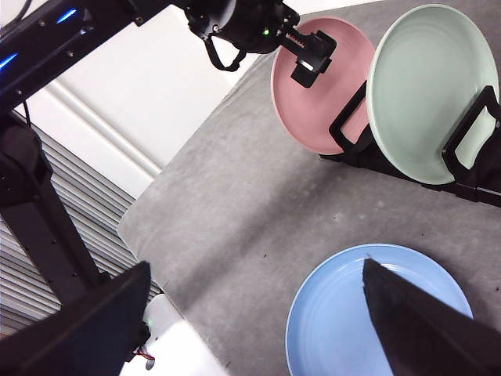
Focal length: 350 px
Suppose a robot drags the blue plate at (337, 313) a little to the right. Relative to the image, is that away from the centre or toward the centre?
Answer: away from the centre
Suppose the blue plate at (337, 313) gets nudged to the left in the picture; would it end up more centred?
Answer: yes
